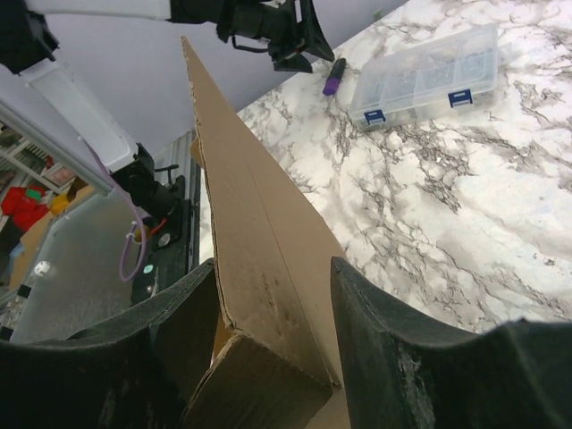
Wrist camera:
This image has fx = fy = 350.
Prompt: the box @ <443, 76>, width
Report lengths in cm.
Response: 20.0 cm

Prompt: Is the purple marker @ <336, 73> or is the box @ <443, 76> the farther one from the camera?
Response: The purple marker is farther.

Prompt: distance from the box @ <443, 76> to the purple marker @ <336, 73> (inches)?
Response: About 10.3 in.

